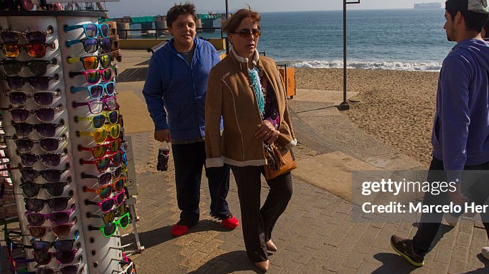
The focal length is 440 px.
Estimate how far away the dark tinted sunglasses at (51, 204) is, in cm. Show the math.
Endpoints: (25, 204), (72, 203)
True size ~ 21.8 cm
Size in pixels = sqrt((72 - 25)**2 + (204 - 203)**2) = 47 px
Distance from the camera = focal length * true size / size in pixels = 440 * 21.8 / 47 = 204.1 cm
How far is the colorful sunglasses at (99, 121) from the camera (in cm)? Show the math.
Endpoints: (75, 122), (119, 114)
True size ~ 21.6 cm
Size in pixels = sqrt((119 - 75)**2 + (122 - 114)**2) = 45 px
Distance from the camera = focal length * true size / size in pixels = 440 * 21.6 / 45 = 211.2 cm
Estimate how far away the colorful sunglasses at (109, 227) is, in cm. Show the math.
Endpoints: (89, 230), (129, 215)
True size ~ 22.0 cm
Size in pixels = sqrt((129 - 89)**2 + (230 - 215)**2) = 43 px
Distance from the camera = focal length * true size / size in pixels = 440 * 22.0 / 43 = 225.1 cm
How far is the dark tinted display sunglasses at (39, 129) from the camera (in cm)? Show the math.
Endpoints: (15, 130), (65, 127)
True size ~ 22.4 cm
Size in pixels = sqrt((65 - 15)**2 + (130 - 127)**2) = 50 px
Distance from the camera = focal length * true size / size in pixels = 440 * 22.4 / 50 = 197.1 cm
